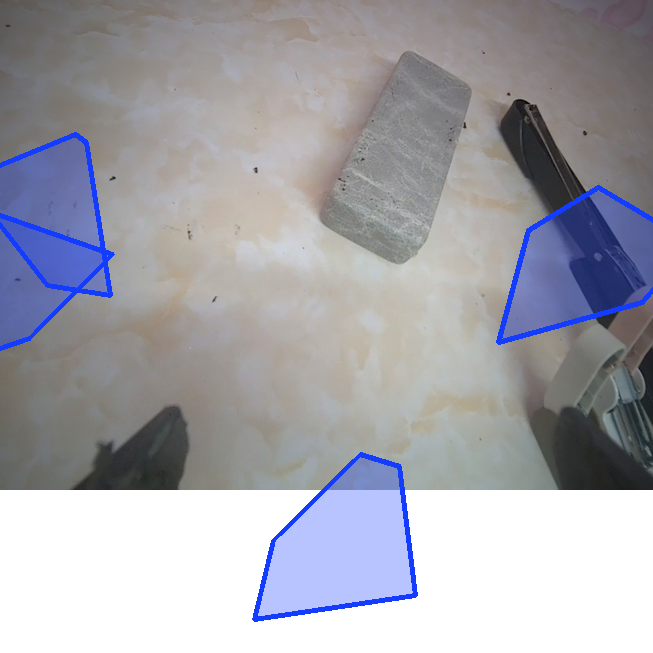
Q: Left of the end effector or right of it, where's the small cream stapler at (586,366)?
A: right
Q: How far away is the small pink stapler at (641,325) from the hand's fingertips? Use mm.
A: 201
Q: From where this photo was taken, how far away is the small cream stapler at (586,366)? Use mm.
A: 195
